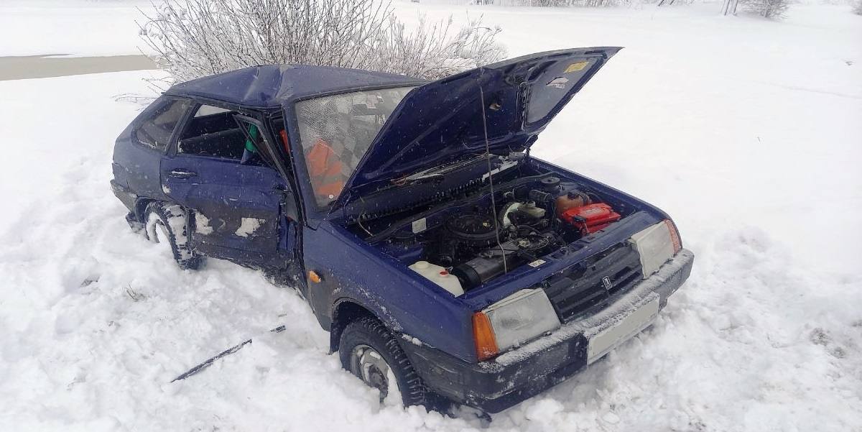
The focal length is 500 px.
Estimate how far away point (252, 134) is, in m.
3.086
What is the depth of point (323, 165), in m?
2.752
